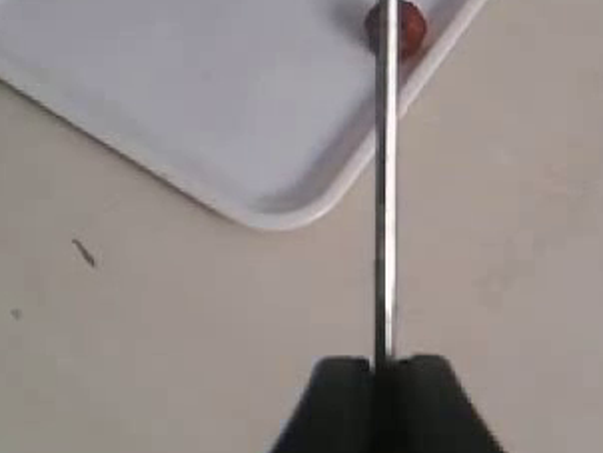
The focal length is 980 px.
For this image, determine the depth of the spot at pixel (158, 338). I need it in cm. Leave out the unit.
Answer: 37.5
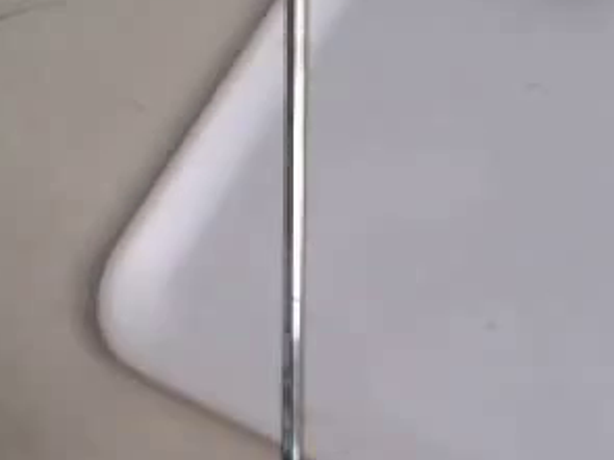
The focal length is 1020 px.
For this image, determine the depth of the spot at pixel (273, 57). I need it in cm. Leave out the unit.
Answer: 33.2
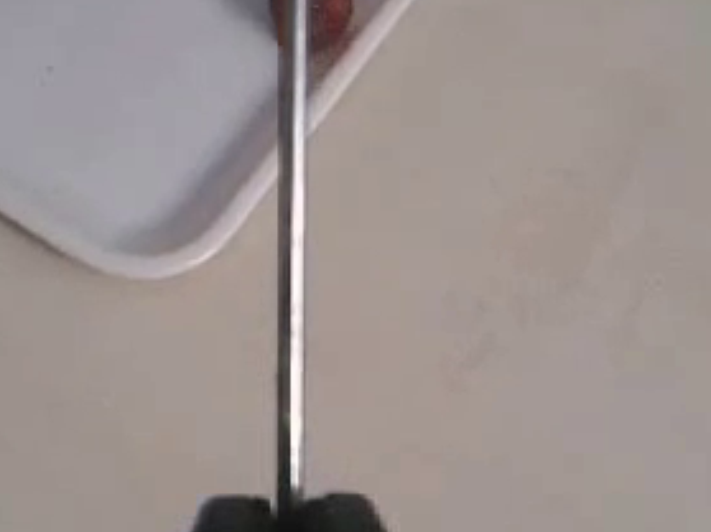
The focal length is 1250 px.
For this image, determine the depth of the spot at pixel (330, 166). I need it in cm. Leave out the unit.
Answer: 38.1
